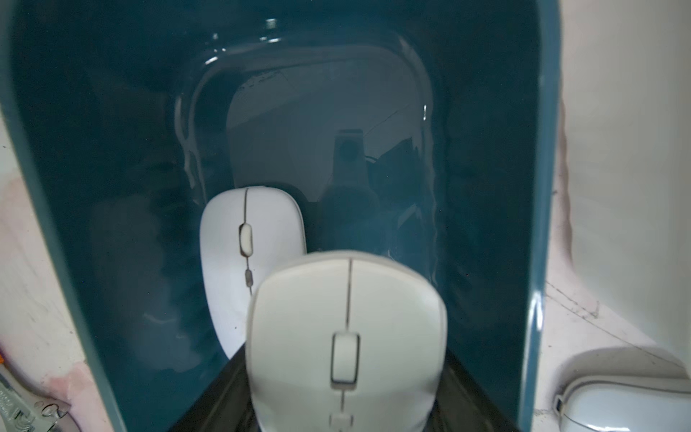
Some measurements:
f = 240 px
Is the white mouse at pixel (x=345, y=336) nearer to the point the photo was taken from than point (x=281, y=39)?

yes

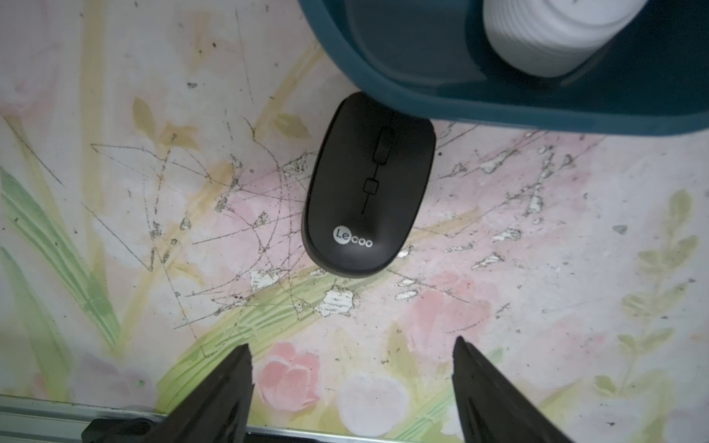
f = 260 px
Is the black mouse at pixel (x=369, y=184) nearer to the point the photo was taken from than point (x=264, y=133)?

yes

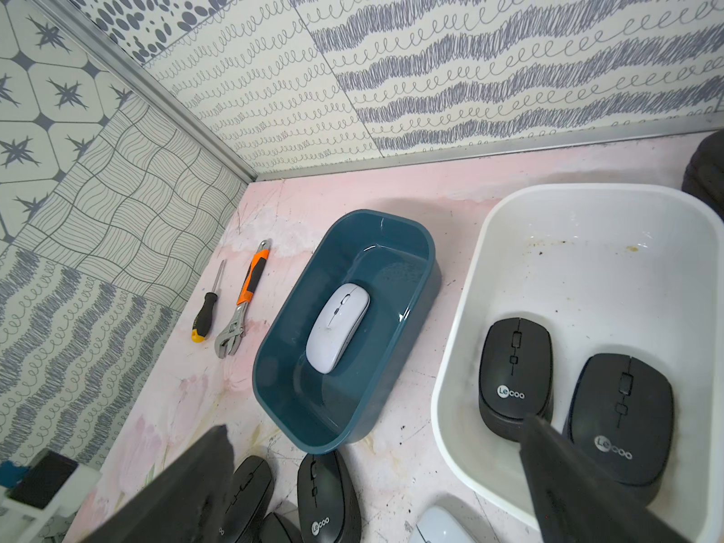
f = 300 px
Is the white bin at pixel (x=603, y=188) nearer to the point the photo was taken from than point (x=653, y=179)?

yes

